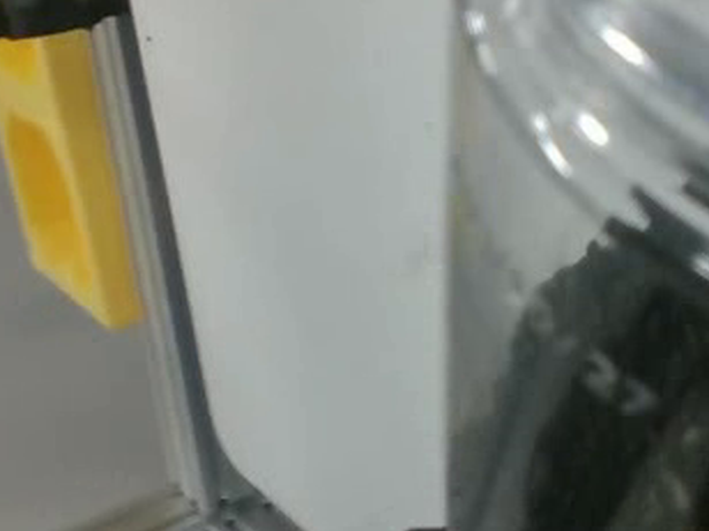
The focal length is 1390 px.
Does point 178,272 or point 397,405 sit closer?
point 397,405

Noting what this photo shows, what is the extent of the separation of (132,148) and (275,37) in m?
0.293

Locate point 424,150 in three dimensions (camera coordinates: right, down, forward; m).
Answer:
(0.025, -0.040, 0.487)

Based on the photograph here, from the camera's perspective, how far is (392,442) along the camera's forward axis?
0.587m

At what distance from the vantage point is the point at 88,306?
3.086ft

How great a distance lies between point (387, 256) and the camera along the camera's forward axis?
0.535 meters

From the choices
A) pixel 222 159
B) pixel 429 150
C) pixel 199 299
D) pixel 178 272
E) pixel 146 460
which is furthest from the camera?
pixel 146 460

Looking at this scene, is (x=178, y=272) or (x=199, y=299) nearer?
(x=199, y=299)

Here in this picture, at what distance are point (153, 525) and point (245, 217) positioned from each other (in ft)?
1.256

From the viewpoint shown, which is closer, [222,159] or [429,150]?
[429,150]

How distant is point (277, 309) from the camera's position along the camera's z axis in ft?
2.120

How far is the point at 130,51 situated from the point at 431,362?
0.351 meters

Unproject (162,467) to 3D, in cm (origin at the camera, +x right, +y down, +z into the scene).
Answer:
(-14.7, 15.5, 106.7)

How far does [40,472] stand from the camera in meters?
1.085

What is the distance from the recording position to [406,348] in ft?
1.794

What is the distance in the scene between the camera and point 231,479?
37.57 inches

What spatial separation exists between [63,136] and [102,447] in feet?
1.079

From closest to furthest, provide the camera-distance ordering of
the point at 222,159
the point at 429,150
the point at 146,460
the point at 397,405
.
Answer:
1. the point at 429,150
2. the point at 397,405
3. the point at 222,159
4. the point at 146,460

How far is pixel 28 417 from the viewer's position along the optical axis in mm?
1142

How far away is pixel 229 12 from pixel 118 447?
58.9cm

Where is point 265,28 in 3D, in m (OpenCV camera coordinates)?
(-0.035, -0.094, 0.563)

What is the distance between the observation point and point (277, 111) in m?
0.579

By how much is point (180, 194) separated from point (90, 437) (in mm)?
465
